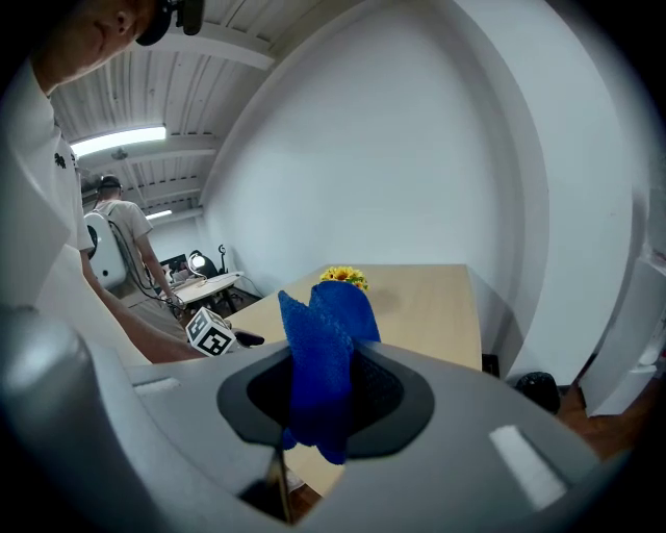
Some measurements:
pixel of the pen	Not visible
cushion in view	0
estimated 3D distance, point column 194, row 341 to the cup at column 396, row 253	Not found
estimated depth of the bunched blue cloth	8 cm
